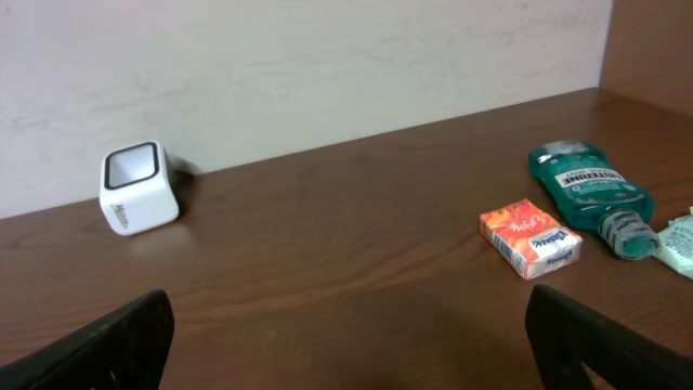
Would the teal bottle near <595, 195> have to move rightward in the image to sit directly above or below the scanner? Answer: no
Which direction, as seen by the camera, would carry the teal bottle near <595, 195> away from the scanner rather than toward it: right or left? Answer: right
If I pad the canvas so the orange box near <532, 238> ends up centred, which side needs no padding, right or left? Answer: left
